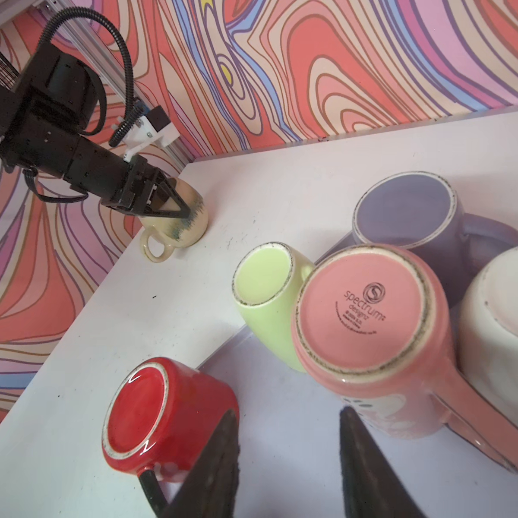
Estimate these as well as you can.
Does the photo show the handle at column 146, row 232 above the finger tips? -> Yes.
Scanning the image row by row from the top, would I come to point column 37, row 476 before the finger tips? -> No.
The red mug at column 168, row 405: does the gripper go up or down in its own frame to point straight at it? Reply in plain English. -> Move the gripper down.
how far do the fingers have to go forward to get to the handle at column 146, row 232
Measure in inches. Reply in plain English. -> Estimated 13.8 inches.
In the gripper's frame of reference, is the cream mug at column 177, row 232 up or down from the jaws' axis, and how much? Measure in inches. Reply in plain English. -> You'd move 3.3 inches down.
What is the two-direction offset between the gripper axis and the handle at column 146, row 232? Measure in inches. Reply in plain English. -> Move 8.0 inches left and 3.1 inches down.
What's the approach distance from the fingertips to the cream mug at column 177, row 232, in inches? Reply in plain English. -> 14.3 inches from the fingertips.
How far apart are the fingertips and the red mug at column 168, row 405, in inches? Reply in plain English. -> 6.6 inches, roughly.
